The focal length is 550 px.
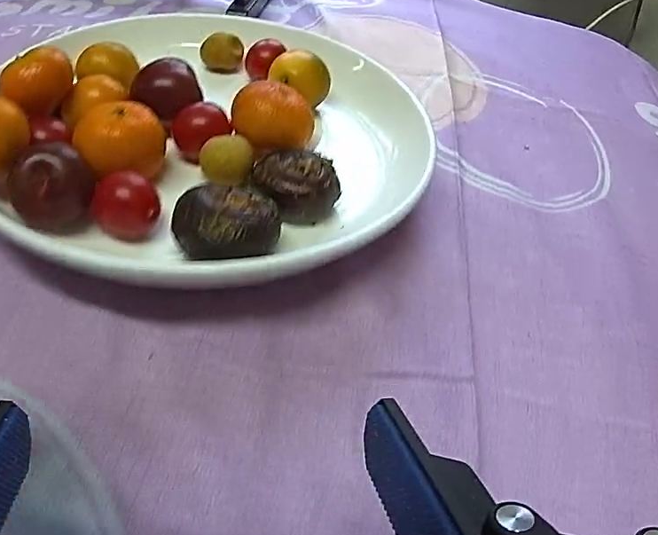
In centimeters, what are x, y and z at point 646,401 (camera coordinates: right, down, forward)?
(15.3, 6.0, 22.0)

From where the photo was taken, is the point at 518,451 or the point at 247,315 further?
the point at 247,315

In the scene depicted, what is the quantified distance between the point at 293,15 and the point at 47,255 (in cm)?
35.0

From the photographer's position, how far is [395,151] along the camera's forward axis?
294 millimetres

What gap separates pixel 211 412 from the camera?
0.19m

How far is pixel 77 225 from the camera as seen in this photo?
0.738ft

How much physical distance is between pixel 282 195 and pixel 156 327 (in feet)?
0.26

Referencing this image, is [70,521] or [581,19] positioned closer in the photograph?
[70,521]

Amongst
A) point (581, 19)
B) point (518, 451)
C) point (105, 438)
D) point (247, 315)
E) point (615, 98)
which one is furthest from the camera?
point (581, 19)

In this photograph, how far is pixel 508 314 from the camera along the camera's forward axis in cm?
24.4

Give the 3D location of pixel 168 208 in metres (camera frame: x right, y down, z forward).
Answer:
(-0.074, -0.028, 0.247)

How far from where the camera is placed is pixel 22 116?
0.693ft

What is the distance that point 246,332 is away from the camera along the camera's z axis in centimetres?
21.5

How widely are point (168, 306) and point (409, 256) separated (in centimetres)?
11.5

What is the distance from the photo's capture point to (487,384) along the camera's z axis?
217 mm

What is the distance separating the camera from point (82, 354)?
0.19 metres

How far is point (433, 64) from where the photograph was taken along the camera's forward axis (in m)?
0.39

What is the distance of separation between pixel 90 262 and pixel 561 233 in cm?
24.2

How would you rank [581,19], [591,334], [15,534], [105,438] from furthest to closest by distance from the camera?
[581,19] → [591,334] → [105,438] → [15,534]

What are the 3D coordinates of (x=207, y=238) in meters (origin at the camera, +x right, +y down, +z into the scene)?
(-0.045, -0.011, 0.202)

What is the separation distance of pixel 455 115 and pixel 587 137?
10.8 centimetres

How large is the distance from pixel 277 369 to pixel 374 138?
6.24 inches

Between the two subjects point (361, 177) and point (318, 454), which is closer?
point (318, 454)
